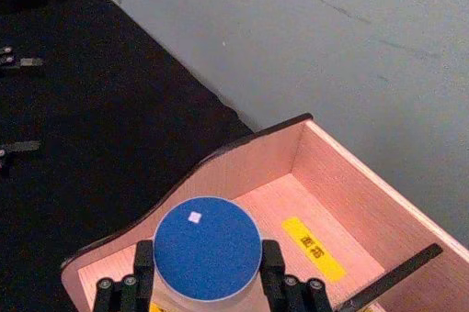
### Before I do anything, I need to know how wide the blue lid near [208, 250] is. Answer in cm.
The blue lid near [208, 250]: about 4.5 centimetres.

